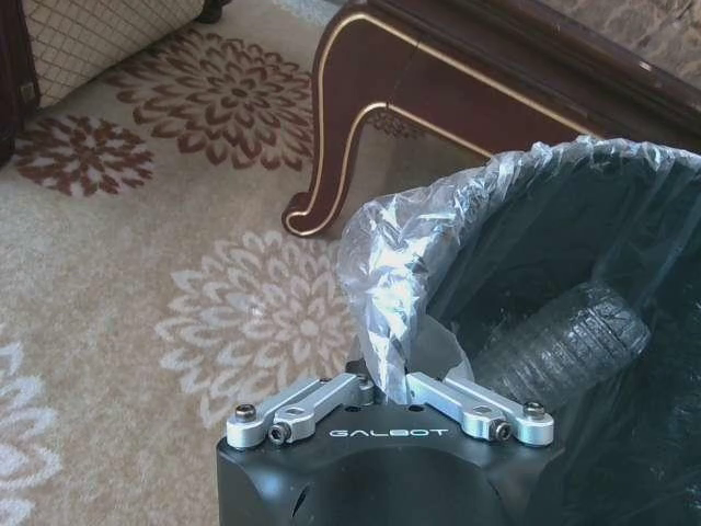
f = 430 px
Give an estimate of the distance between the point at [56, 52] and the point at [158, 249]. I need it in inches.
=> 14.3 in.
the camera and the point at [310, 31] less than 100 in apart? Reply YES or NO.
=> YES.
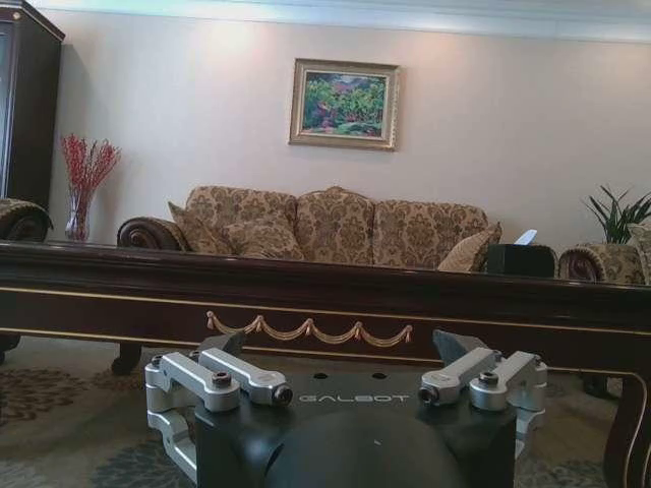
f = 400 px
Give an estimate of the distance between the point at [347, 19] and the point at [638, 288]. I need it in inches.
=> 114.4 in.
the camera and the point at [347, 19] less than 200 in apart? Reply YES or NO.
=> YES.
